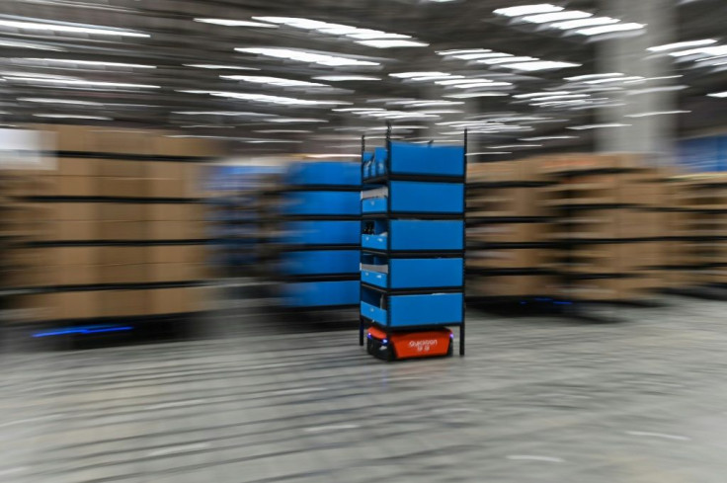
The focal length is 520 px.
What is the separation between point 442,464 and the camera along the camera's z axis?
108 inches

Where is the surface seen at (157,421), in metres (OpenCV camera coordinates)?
(-1.34, 1.17, 3.37)

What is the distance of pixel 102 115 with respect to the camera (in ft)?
58.0

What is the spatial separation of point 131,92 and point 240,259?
26.5ft

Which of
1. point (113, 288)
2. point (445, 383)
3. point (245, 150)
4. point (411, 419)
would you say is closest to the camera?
point (411, 419)

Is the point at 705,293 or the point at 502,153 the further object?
the point at 502,153

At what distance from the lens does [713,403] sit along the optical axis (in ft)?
12.2

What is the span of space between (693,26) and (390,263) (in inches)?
424

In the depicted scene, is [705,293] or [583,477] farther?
[705,293]

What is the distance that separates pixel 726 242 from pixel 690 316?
264 cm

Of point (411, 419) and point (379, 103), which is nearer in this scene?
point (411, 419)

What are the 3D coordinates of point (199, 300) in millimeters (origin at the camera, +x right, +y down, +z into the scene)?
(-1855, 669, 5844)

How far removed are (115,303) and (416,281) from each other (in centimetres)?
321

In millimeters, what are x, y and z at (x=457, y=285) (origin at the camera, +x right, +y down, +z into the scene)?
(913, 430, 5012)

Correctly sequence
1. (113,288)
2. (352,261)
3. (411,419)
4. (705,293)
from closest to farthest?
1. (411,419)
2. (113,288)
3. (352,261)
4. (705,293)

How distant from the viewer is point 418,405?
364 centimetres

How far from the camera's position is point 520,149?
27.0 m

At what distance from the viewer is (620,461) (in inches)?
110

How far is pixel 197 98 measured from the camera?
52.8 ft

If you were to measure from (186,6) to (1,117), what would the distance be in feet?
38.7

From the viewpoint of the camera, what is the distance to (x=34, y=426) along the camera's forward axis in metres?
3.33

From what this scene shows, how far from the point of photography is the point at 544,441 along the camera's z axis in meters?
3.05

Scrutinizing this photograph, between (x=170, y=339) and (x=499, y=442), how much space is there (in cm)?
407
